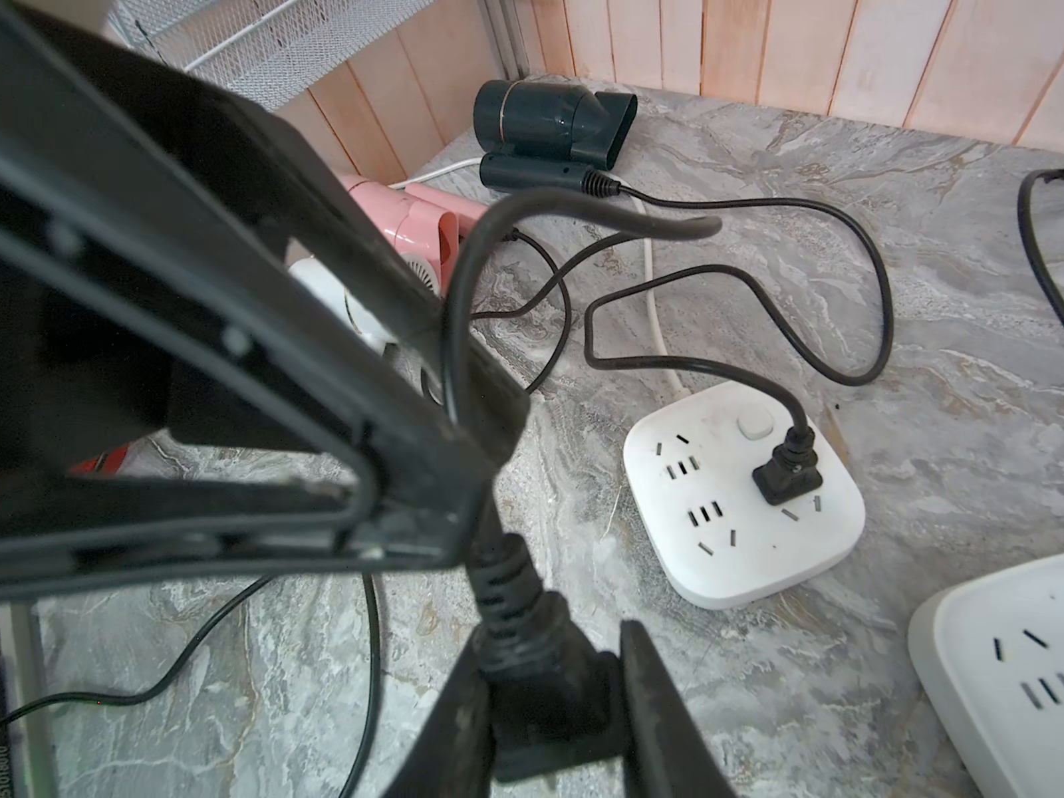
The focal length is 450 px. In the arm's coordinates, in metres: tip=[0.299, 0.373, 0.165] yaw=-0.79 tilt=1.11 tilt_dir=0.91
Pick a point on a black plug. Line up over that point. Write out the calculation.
Black plug: pixel (549, 712)
Going straight down, the gripper lands at: (564, 647)
Gap right in the picture ≈ 0.001 m
Gap up in the picture ≈ -0.011 m
Picture right, in the arm's axes = (cos(yaw), sin(yaw)) = (cos(-0.79), sin(-0.79)) = (0.704, -0.710)
Picture up, in the arm's axes = (-sin(yaw), cos(yaw)) = (0.710, 0.704)
Move = gap right × picture right + gap up × picture up = 0.001 × (0.704, -0.710) + (-0.011) × (0.710, 0.704) = (-0.007, -0.008) m
Target = tip + move = (0.299, 0.373) + (-0.007, -0.008) = (0.292, 0.365) m
Length of the move = √((-0.007)² + (-0.008)²) = 0.011 m
Already lined up (within 0.02 m)? 0.011 < 0.02, so yes
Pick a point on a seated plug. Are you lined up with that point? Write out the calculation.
Seated plug: pixel (785, 476)
Going straight down, the gripper lands at: (564, 647)
Gap right in the picture ≈ 0.077 m
Gap up in the picture ≈ 0.076 m
Picture right, in the arm's axes = (cos(yaw), sin(yaw)) = (cos(-0.79), sin(-0.79)) = (0.704, -0.710)
Picture up, in the arm's axes = (-sin(yaw), cos(yaw)) = (0.710, 0.704)
Move = gap right × picture right + gap up × picture up = 0.077 × (0.704, -0.710) + 0.076 × (0.710, 0.704) = (0.108, -0.001) m
Target = tip + move = (0.299, 0.373) + (0.108, -0.001) = (0.407, 0.372) m
Length of the move = √(0.108² + (-0.001)²) = 0.108 m
Lined up (within 0.02 m)? 0.108 ≥ 0.02, so no
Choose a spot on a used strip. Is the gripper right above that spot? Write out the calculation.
Used strip: pixel (744, 574)
Going straight down, the gripper lands at: (564, 647)
Gap right in the picture ≈ 0.053 m
Gap up in the picture ≈ 0.043 m
Picture right, in the arm's axes = (cos(yaw), sin(yaw)) = (cos(-0.79), sin(-0.79)) = (0.704, -0.710)
Picture up, in the arm's axes = (-sin(yaw), cos(yaw)) = (0.710, 0.704)
Move = gap right × picture right + gap up × picture up = 0.053 × (0.704, -0.710) + 0.043 × (0.710, 0.704) = (0.068, -0.007) m
Target = tip + move = (0.299, 0.373) + (0.068, -0.007) = (0.367, 0.366) m
Length of the move = √(0.068² + (-0.007)²) = 0.068 m
Lined up (within 0.02 m)? 0.068 ≥ 0.02, so no
